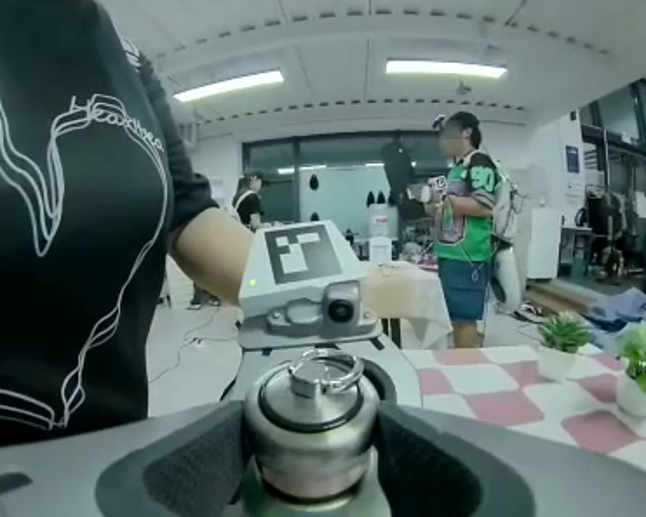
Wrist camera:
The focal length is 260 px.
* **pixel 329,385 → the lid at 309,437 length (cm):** 2
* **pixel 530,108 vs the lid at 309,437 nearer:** lid at 309,437
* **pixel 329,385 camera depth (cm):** 8
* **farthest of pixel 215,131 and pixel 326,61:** pixel 215,131
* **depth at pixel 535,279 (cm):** 330
